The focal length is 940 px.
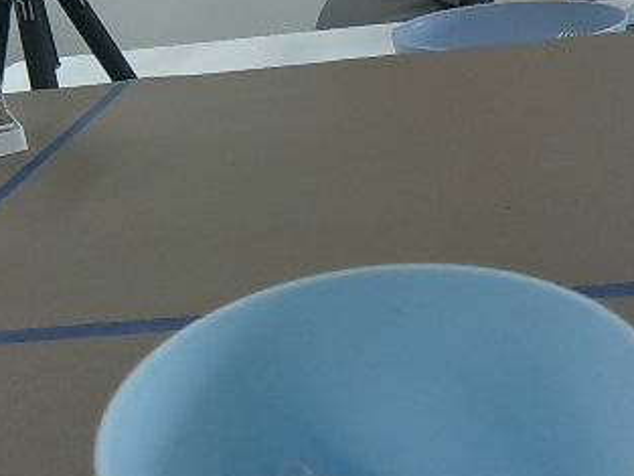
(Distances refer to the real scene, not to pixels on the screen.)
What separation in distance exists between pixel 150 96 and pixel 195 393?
0.55m

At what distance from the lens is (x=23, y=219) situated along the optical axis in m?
0.47

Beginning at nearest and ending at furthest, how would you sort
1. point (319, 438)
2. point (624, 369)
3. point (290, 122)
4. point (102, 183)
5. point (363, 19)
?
point (624, 369) < point (319, 438) < point (102, 183) < point (290, 122) < point (363, 19)

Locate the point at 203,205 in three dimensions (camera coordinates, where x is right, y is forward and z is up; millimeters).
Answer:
(-55, 457, 16)

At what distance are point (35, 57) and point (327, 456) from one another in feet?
2.50

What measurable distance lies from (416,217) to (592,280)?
0.313 ft

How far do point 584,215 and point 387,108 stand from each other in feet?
0.69

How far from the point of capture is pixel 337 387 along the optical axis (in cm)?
16.5

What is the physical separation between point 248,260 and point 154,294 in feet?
0.14

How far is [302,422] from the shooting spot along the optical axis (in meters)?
0.16

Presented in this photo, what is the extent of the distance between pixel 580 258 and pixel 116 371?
17.3 cm

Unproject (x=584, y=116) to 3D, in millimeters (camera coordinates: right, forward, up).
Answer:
(146, 508, 66)

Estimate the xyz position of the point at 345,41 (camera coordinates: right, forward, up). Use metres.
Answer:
(0.039, 1.289, 0.272)

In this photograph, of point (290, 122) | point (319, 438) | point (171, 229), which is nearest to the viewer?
point (319, 438)

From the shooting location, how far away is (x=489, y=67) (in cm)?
62.9

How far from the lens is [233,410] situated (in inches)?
6.14

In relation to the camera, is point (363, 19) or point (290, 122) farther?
point (363, 19)

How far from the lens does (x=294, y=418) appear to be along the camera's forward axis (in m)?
0.16

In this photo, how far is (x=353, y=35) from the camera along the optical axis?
1326 mm

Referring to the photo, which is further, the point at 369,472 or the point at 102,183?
the point at 102,183

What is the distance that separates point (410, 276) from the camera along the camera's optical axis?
0.530 ft

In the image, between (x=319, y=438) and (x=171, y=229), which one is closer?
(x=319, y=438)

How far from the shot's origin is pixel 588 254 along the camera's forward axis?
355 millimetres
